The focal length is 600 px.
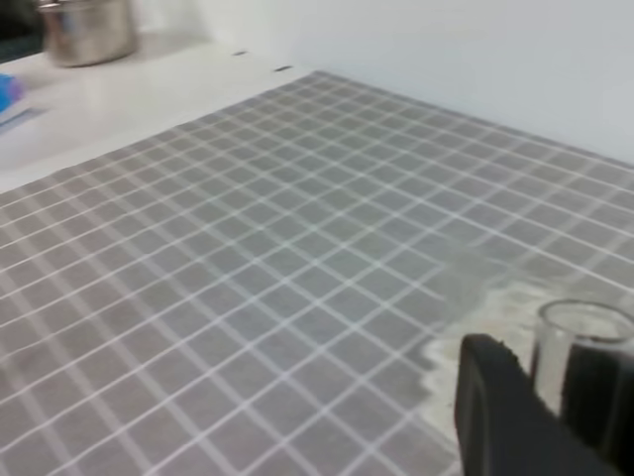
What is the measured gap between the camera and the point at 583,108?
28.31 inches

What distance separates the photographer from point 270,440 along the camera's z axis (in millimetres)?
422

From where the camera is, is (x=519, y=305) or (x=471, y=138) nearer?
(x=519, y=305)

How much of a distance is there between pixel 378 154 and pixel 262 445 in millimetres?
457

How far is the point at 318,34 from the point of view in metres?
1.025

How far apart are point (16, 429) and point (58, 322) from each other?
11.9 cm

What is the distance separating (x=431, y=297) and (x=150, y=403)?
252 millimetres

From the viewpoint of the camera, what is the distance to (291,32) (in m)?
1.078

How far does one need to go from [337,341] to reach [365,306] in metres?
0.049

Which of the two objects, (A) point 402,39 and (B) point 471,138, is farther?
(A) point 402,39

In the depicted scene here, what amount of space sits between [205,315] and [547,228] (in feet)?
1.143

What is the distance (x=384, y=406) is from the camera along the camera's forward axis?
439 mm

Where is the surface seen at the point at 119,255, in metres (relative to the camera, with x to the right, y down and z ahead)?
(-0.193, 0.000, 0.625)

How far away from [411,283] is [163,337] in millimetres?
226

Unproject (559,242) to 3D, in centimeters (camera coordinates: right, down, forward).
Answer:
(24.5, -1.3, 58.9)

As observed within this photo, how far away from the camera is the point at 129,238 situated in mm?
650

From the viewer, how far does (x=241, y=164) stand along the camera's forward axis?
78.0cm

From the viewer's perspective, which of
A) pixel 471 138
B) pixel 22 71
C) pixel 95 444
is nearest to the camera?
pixel 95 444

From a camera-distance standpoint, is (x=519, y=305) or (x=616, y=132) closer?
(x=519, y=305)

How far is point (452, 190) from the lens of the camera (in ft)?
2.239

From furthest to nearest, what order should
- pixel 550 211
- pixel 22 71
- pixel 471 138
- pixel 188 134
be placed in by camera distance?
1. pixel 22 71
2. pixel 188 134
3. pixel 471 138
4. pixel 550 211

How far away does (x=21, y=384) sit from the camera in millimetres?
481

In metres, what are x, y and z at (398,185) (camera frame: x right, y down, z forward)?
(0.108, -0.081, 0.700)
